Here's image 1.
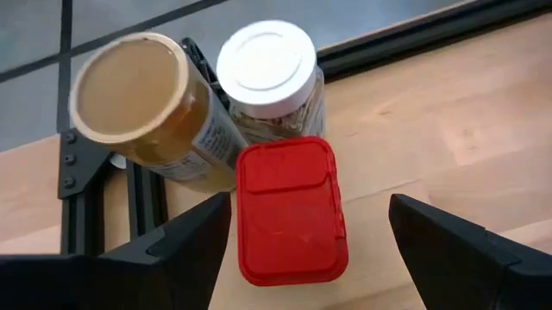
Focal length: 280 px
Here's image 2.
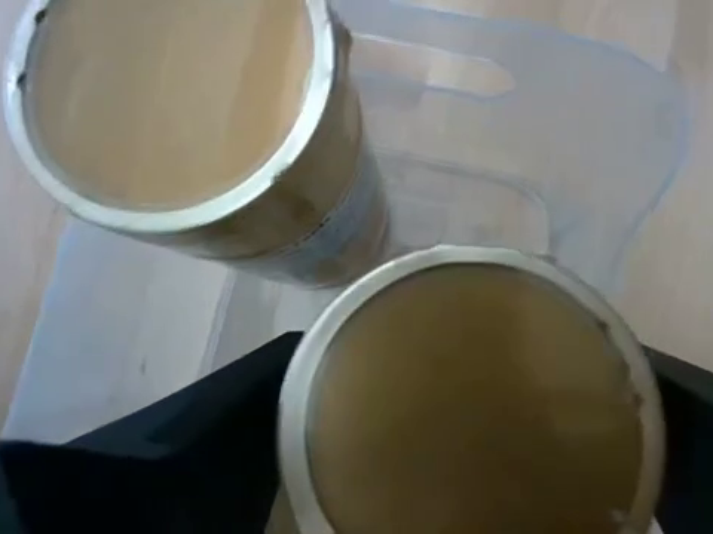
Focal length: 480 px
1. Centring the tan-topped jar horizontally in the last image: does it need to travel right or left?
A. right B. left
B.
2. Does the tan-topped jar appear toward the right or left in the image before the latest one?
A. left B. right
A.
